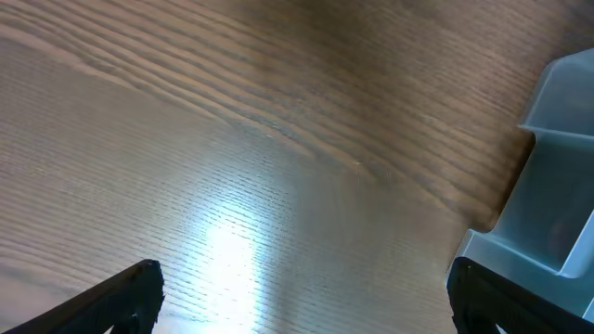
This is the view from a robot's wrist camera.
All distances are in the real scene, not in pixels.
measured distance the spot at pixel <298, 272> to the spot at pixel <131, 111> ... 0.203 meters
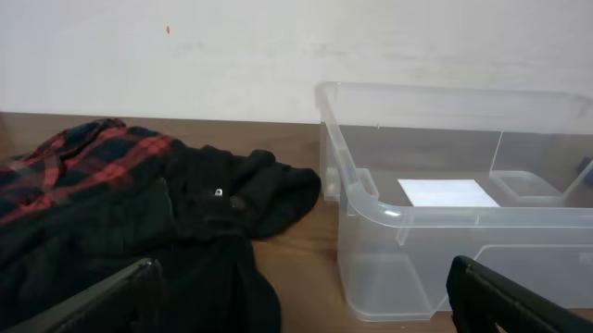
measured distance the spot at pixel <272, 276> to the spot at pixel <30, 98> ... 0.600 meters
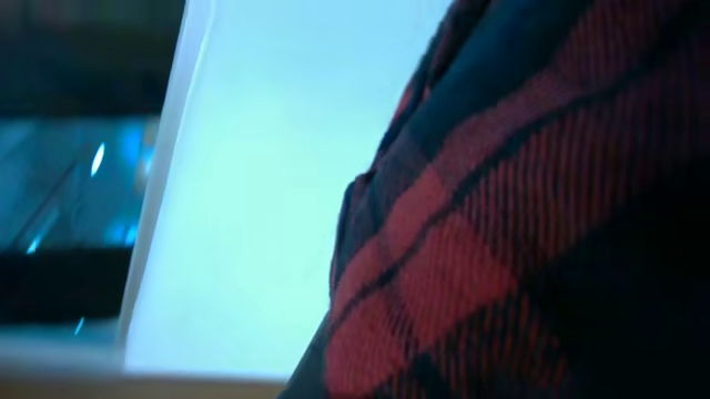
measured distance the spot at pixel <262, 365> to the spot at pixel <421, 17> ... 0.638 meters
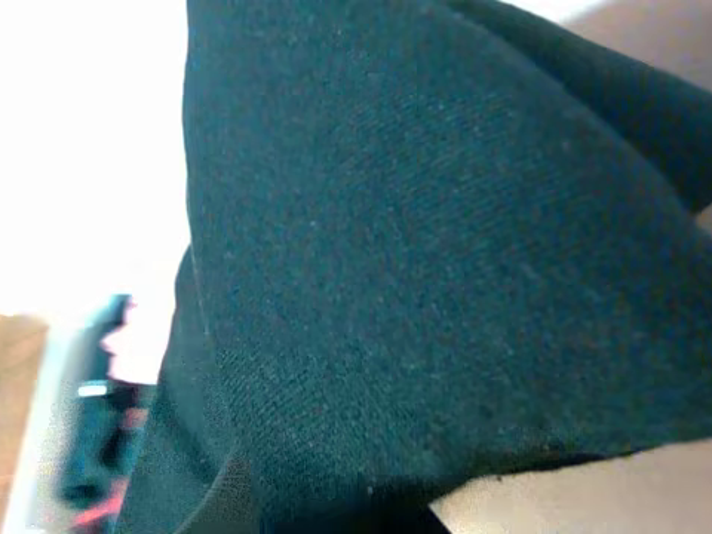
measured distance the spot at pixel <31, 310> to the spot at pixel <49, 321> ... 0.129 meters
